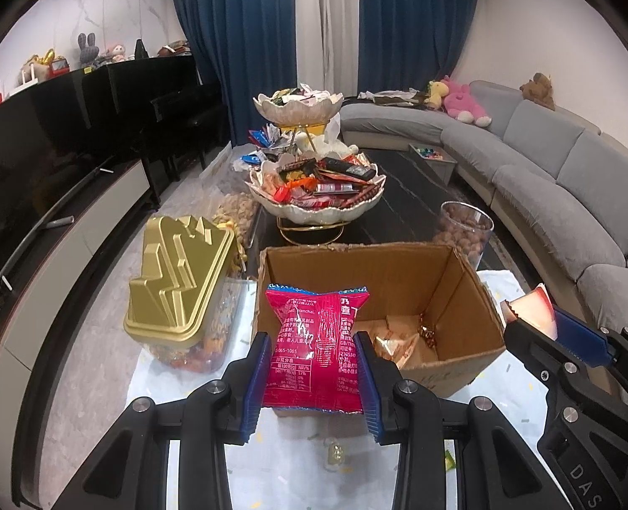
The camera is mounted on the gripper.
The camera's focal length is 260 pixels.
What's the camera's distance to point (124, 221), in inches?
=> 46.5 inches
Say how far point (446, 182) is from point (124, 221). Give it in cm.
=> 207.1 centimetres
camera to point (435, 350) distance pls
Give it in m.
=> 0.330 metres
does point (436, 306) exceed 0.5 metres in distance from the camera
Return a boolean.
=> false
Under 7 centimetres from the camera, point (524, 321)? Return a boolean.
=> false
